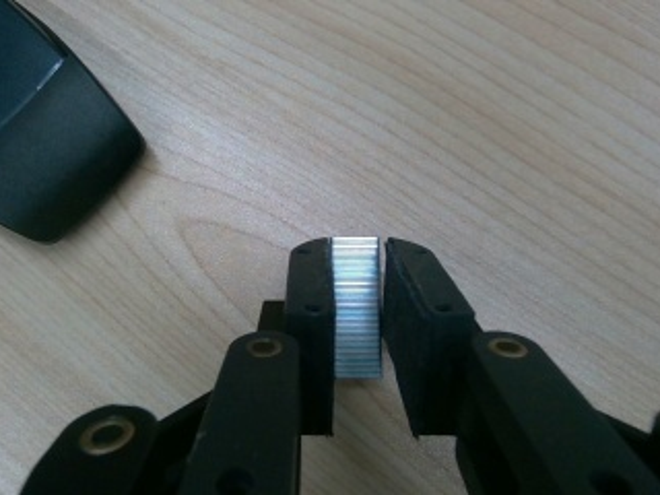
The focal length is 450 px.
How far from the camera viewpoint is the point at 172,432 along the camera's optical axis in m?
0.06

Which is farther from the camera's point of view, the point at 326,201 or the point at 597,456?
the point at 326,201

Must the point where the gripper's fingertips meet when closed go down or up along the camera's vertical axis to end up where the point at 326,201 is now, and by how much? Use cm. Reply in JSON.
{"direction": "up", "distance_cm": 1.9}

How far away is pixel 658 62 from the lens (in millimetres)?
138

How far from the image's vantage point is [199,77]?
0.435 feet

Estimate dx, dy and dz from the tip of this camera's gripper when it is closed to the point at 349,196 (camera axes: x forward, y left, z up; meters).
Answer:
(0.014, 0.001, 0.021)

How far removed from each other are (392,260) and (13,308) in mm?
102

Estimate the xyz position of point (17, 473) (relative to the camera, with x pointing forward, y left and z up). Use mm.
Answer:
(109, 78, -56)

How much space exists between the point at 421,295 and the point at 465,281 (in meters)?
0.05

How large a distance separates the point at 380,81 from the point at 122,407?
111 millimetres

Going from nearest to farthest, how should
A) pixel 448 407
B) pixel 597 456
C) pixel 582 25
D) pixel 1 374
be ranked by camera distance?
pixel 597 456
pixel 448 407
pixel 1 374
pixel 582 25

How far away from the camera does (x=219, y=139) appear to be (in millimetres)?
129

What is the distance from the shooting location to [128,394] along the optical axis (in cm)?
11.4

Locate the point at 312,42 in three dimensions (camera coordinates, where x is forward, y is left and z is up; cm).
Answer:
(13.6, 0.5, 6.3)

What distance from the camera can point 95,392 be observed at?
113 millimetres

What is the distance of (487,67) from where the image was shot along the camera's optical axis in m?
0.14

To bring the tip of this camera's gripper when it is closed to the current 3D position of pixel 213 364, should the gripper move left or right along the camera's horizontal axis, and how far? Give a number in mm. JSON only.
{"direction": "left", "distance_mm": 36}

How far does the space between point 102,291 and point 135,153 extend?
3.9cm

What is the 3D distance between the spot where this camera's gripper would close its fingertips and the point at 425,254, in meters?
0.03

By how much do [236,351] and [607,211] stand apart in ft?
0.37

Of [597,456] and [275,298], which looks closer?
[597,456]

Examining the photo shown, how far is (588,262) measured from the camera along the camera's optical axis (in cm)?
12.4

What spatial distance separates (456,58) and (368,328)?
9.0 centimetres

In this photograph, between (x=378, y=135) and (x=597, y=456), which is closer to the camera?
(x=597, y=456)

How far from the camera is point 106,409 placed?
6.0cm

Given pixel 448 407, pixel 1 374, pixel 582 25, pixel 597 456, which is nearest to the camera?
pixel 597 456

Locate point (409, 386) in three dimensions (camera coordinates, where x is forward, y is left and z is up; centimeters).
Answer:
(8.2, -1.4, -2.5)
